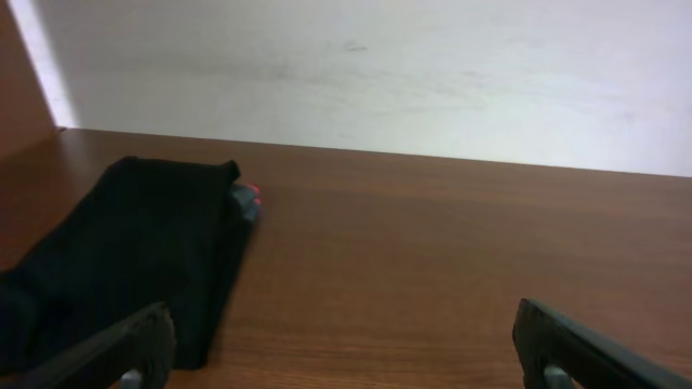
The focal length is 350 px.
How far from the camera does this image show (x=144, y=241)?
32.1 cm

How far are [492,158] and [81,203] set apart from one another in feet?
1.957

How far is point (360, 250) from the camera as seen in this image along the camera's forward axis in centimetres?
39.2

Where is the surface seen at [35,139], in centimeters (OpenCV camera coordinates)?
(-52.3, -9.3, 58.1)

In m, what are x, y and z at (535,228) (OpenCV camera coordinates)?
(0.241, 0.043, 0.449)

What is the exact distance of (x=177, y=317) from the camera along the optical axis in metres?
0.276

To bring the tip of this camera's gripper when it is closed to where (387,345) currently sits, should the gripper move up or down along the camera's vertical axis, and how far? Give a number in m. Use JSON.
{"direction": "down", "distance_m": 0.090}

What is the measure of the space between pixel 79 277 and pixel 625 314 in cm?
49.1

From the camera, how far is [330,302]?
12.77 inches

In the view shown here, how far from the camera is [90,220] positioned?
335mm

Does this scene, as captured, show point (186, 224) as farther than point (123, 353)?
Yes

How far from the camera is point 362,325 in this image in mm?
304

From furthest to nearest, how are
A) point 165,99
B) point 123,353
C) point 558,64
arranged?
point 165,99 → point 558,64 → point 123,353

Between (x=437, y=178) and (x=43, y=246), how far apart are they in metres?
0.484

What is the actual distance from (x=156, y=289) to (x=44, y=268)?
0.317 ft

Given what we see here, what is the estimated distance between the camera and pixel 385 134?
24.09 inches

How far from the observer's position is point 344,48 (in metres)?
0.547

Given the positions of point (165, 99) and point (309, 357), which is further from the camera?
point (165, 99)

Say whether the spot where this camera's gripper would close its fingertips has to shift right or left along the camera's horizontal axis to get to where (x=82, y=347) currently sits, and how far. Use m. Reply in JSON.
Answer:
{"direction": "left", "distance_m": 0.051}

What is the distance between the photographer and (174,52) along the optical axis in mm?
565

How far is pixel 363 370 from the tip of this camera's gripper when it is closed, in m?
0.200

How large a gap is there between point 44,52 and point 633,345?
87.9cm

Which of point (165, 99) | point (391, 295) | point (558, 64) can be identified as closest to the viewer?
point (391, 295)

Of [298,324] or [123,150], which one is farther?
[123,150]

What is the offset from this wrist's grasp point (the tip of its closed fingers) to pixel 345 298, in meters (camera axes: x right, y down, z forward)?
(-0.002, 0.063, 0.234)

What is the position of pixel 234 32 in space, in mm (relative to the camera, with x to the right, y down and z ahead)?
(-178, -254, 545)

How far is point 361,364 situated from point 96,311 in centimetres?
21.0
